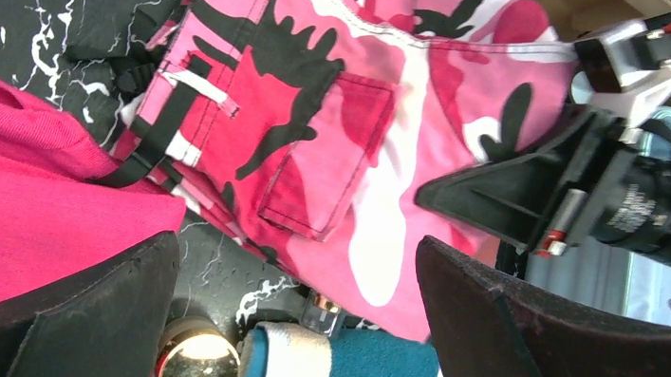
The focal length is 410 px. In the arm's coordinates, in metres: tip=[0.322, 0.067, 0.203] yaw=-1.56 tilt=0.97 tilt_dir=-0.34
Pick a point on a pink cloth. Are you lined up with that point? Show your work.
Pink cloth: at (14, 225)
Where the gripper would land, going straight down: (188, 215)
Error right in the image ≈ -0.109 m
Error up in the image ≈ -0.003 m
Image right, in the arm's axes = (cos(yaw), sin(yaw)) = (cos(-1.56), sin(-1.56)) = (0.011, -1.000)
Image up, in the arm's axes = (-sin(yaw), cos(yaw)) = (1.000, 0.011)
Move = error right × image right + error up × image up = -0.109 × (0.011, -1.000) + (-0.003) × (1.000, 0.011) = (-0.004, 0.109) m
New position = tip + move = (0.322, 0.067) + (-0.004, 0.109) = (0.318, 0.176) m
Distance to move = √((-0.004)² + 0.109²) = 0.109 m
Lined up (within 0.02 m)? 0.109 ≥ 0.02, so no
